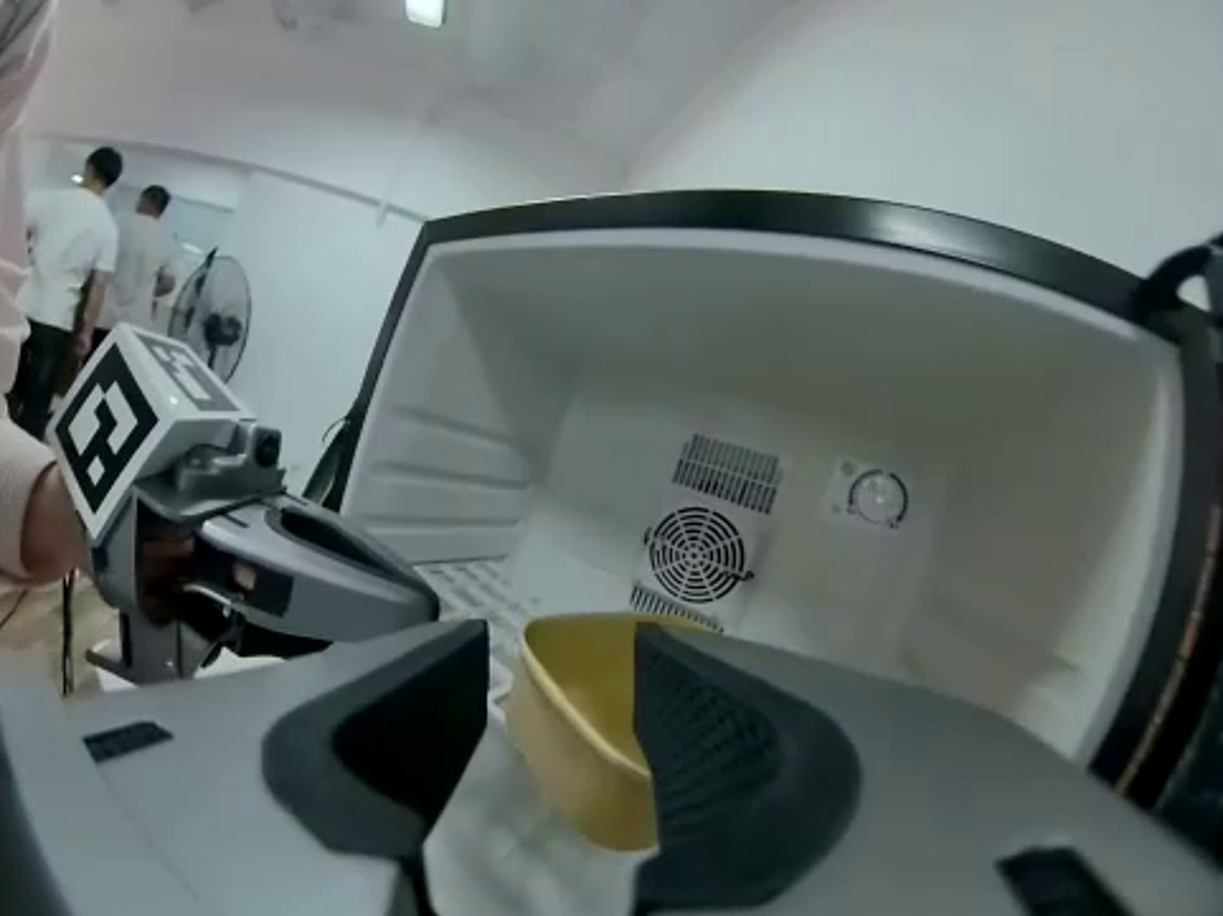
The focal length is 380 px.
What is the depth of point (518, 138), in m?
2.285
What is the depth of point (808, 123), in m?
0.762
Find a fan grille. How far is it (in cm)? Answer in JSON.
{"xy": [699, 551], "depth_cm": 30.1}
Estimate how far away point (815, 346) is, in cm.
17.5
